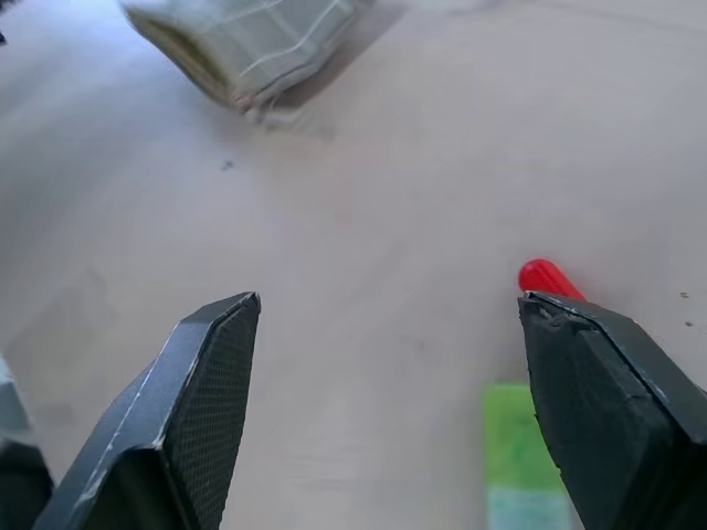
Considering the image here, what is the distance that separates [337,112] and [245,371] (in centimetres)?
23.2

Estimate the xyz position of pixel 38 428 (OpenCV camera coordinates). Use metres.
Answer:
(-0.164, 0.087, 0.229)

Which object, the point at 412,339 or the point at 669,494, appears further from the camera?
the point at 412,339

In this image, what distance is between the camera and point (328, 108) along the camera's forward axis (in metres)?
0.290

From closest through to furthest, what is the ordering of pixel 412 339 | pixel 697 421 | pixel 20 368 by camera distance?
pixel 697 421, pixel 412 339, pixel 20 368

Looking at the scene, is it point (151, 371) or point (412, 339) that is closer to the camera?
point (151, 371)

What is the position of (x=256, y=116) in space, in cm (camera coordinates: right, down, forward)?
(-6.4, -10.6, 30.7)

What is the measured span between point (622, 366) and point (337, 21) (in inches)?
12.12

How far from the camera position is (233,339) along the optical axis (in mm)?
83

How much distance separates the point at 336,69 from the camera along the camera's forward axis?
31.0 cm

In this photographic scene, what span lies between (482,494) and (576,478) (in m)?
0.087

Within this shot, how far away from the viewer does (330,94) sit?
0.297 meters

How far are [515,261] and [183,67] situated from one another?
25.8 centimetres

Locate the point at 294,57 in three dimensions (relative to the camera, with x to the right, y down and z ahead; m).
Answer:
(-0.036, -0.141, 0.294)

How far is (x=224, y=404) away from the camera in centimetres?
7.5

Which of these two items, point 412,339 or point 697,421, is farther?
point 412,339

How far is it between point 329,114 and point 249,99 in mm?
59

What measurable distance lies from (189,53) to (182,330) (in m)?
0.279

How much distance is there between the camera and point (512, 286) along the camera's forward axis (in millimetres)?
187

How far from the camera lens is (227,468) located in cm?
7.5

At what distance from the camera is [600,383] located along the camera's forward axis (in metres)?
0.067

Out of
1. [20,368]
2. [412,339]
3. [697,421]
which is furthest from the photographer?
[20,368]

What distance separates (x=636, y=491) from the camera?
0.061 meters
